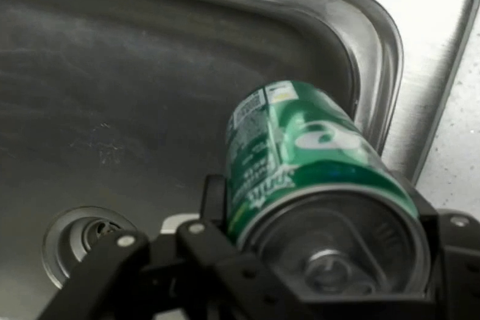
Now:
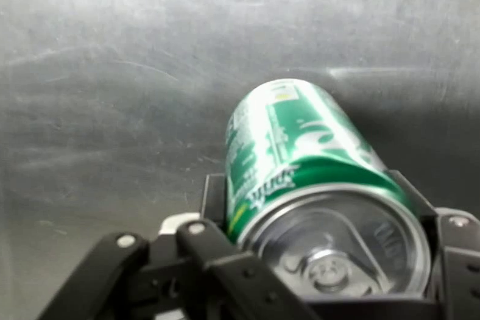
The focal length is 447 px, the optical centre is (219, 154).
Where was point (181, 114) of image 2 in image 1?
[91, 91]
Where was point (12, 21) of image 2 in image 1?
[1, 22]
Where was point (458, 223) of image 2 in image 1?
on the gripper
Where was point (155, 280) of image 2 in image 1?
on the gripper
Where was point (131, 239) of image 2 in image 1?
on the gripper
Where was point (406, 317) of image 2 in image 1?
on the gripper
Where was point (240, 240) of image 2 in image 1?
moved
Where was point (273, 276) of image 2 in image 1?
on the gripper
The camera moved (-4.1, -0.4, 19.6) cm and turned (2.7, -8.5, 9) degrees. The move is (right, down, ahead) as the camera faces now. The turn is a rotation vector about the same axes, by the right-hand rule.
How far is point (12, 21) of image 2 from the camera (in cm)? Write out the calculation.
In image 1: (1, 22)
Lens distortion: small
Without the rotation = (1, 22) rotated by (-2.7, 8.5, -9) degrees = (65, 80)
Parallax in y = 80 − 21 = 59 px
Pixels from centre = 80 − 154 = -74 px
Depth = (focal length × move down − pixels from centre × move ahead) ÷ parallax = (447 × (-0.4) − (-74) × 19.6) ÷ 59 = (-178.8 − (-1450.4)) ÷ 59 = 1271.6 ÷ 59 = 21.6 cm
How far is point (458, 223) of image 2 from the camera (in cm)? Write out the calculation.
In image 1: it moves with the camera, so can't triangulate
Depth by eye ≈ 12.5 cm
